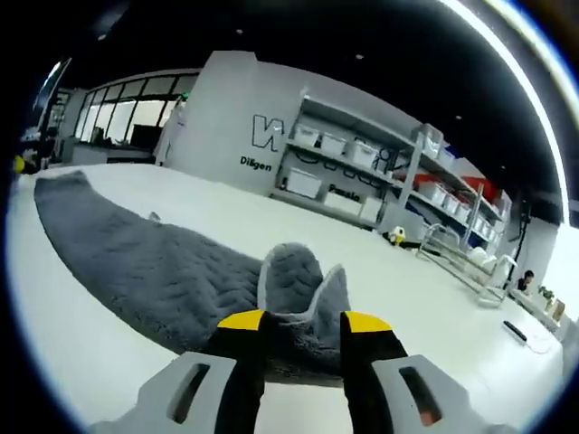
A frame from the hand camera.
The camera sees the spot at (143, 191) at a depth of 0.38 meters.
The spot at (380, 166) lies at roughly 2.60 meters from the camera.
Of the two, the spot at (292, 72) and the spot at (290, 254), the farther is the spot at (292, 72).
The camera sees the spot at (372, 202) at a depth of 2.27 meters.
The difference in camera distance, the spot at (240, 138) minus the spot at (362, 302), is 2.13 meters.
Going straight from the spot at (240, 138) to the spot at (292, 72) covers 1.30 meters.
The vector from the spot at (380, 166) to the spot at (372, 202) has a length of 0.75 meters.
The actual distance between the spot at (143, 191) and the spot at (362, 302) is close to 0.56 meters.
